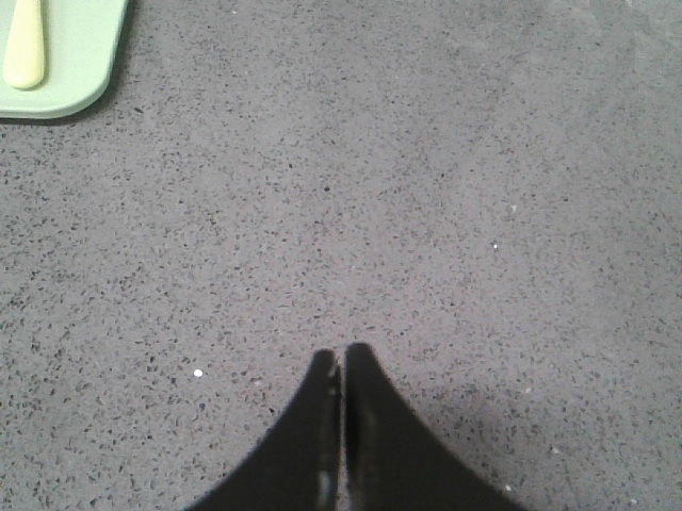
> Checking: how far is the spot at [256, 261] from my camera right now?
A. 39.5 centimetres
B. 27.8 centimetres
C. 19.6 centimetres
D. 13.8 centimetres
B
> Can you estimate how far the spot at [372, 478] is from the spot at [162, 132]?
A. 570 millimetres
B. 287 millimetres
B
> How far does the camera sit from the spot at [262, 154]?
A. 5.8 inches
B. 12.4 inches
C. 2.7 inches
B
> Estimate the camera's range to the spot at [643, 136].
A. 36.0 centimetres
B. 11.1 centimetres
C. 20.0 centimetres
A
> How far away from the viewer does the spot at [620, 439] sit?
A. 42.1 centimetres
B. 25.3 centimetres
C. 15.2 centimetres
B
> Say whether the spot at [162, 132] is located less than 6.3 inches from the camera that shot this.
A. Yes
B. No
B
